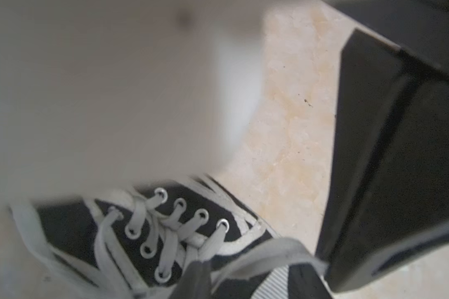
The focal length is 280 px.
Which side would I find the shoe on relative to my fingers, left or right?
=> left
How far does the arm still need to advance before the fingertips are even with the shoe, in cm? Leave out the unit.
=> 3.1
